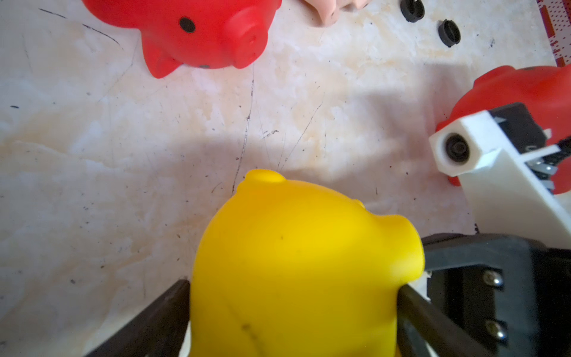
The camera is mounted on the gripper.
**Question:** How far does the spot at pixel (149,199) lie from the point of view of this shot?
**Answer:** 14.2 centimetres

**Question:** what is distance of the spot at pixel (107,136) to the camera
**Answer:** 13.9 centimetres

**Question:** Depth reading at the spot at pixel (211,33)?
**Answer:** 11.0 centimetres

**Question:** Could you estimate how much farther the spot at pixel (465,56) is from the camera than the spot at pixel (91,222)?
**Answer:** 16.5 centimetres

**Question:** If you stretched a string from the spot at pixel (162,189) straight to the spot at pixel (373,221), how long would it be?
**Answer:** 14.1 centimetres

